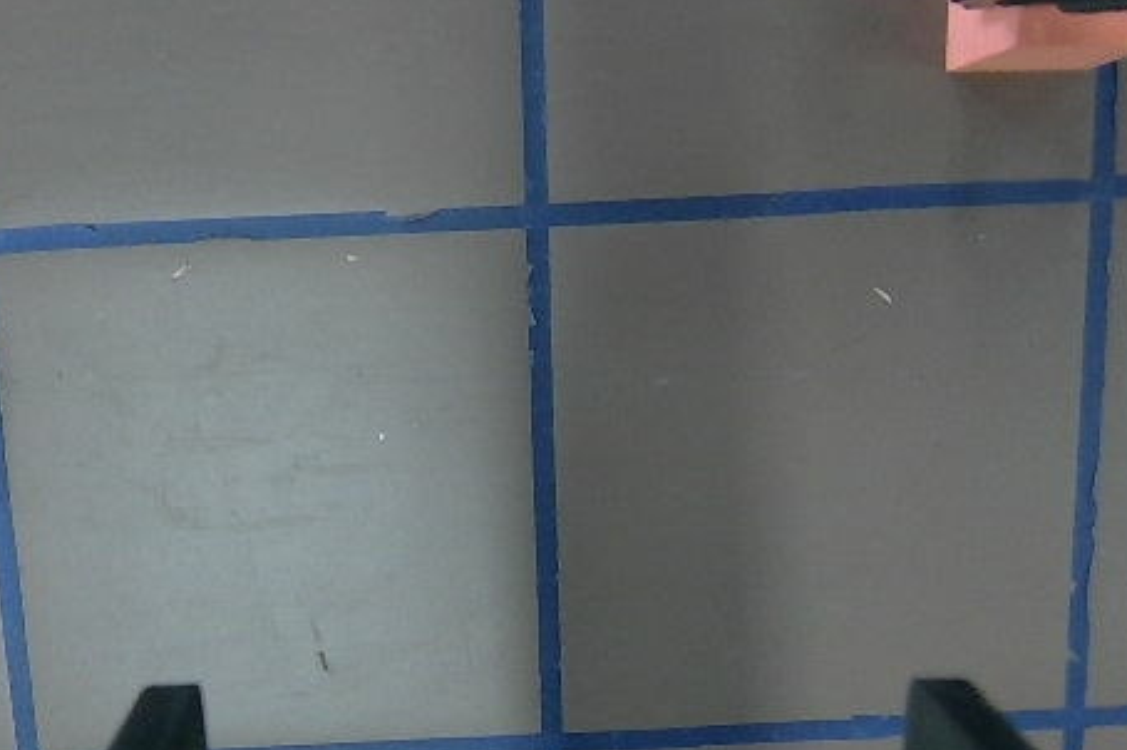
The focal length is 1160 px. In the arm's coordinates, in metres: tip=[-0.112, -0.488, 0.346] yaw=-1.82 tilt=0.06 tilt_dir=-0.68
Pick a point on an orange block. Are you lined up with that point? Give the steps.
Orange block: at (1004, 36)
Where the gripper would land: (494, 393)
Gap right in the picture ≈ 0.190 m
Gap up in the picture ≈ 0.137 m
Picture right, in the arm's axes = (cos(yaw), sin(yaw)) = (cos(-1.82), sin(-1.82)) = (-0.247, -0.969)
Picture up, in the arm's axes = (-sin(yaw), cos(yaw)) = (0.969, -0.247)
Move = gap right · picture right + gap up · picture up = 0.190 · (-0.247, -0.969) + 0.137 · (0.969, -0.247) = (0.086, -0.218) m
Target = tip + move = (-0.112, -0.488) + (0.086, -0.218) = (-0.026, -0.706) m
Distance to move = √(0.086² + (-0.218)²) = 0.234 m
Lined up (within 0.02 m)? 0.234 ≥ 0.02, so no
